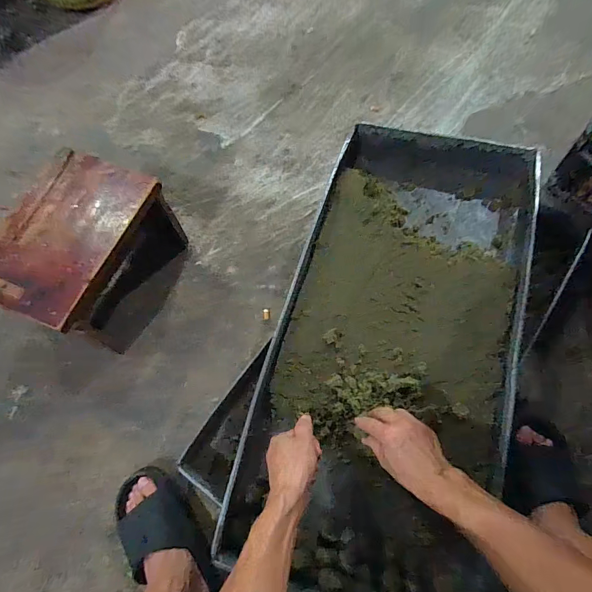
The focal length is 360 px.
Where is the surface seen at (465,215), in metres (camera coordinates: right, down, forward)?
(0.340, -0.155, 0.747)

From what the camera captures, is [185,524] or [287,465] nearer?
[287,465]

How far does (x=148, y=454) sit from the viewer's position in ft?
2.138

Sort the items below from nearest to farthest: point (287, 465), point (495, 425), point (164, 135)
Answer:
1. point (287, 465)
2. point (495, 425)
3. point (164, 135)

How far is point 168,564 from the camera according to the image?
1.608ft

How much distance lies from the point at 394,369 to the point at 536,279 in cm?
37.1

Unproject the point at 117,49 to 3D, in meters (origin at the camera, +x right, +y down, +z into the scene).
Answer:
(-0.547, -0.743, 1.213)

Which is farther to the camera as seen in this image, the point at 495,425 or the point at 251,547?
the point at 495,425

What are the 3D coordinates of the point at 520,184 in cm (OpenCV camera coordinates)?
(43.5, -20.9, 72.7)

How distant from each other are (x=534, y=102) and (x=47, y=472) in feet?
4.684

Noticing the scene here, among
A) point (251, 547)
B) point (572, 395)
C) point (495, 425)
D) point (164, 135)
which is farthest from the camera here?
point (164, 135)

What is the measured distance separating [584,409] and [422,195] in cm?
52.9

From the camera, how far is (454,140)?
751 mm

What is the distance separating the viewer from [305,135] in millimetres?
990

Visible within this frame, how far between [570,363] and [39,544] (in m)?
1.062

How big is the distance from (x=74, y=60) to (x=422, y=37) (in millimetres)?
1048

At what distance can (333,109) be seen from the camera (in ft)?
3.387

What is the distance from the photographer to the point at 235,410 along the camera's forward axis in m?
0.651

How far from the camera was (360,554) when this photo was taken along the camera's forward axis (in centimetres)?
48.3

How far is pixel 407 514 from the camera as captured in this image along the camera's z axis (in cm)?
51.4

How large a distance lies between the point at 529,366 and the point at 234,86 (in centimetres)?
102.2

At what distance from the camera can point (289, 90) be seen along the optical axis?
1073mm

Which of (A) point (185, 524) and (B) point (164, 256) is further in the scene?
(B) point (164, 256)
